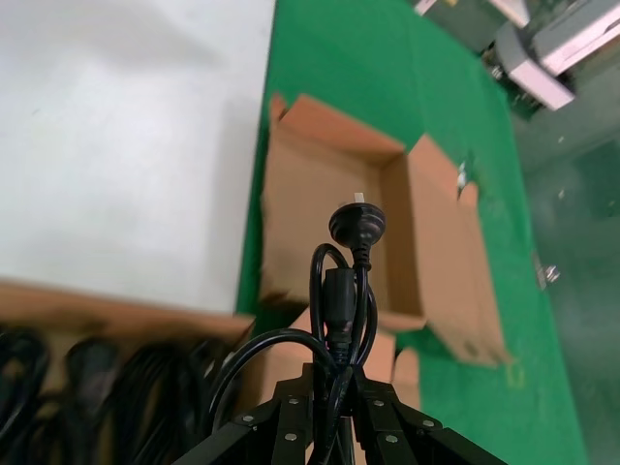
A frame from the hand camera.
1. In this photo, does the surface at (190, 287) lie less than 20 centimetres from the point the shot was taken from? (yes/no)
no
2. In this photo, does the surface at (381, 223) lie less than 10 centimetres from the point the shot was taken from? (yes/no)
no
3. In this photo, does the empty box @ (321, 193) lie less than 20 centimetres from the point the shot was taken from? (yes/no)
no
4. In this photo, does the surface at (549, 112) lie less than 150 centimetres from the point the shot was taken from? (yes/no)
no
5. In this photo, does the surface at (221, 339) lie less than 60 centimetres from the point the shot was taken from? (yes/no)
yes
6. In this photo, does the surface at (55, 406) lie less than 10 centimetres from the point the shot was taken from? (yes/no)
no
